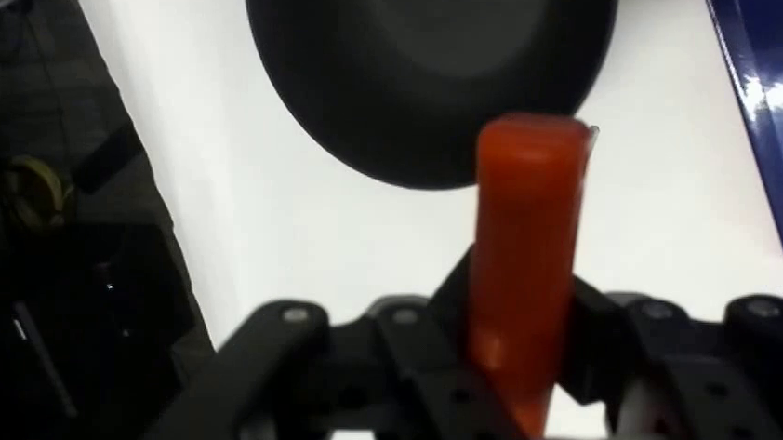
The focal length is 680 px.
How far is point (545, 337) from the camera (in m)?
0.141
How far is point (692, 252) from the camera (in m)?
0.353
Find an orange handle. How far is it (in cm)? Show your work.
Location: (525, 254)
Edges: (468, 268), (573, 281)
Apparent size = √((573 - 468)² + (281 - 268)²) = 106 px
Actual size ≈ 2.1 cm
Depth = focal length · actual size / apparent size = 680 · 2.1 / 106 = 13.5 cm
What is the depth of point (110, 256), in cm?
178.3
